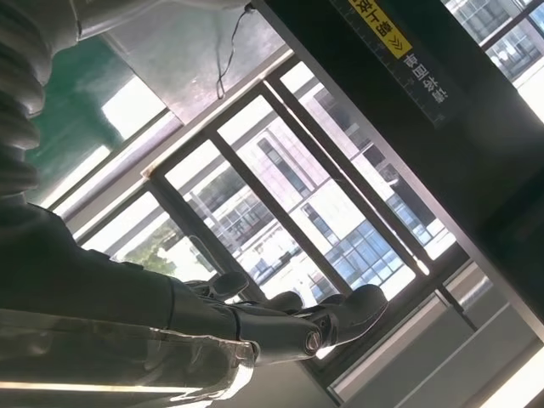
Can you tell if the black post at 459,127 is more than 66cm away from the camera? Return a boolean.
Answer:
False
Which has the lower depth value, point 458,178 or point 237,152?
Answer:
Point 458,178
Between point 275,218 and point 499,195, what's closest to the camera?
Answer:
Point 499,195
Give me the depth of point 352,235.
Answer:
Roughly 308.8cm
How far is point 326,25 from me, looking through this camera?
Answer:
Roughly 39.3cm
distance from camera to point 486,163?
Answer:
Roughly 38.2cm
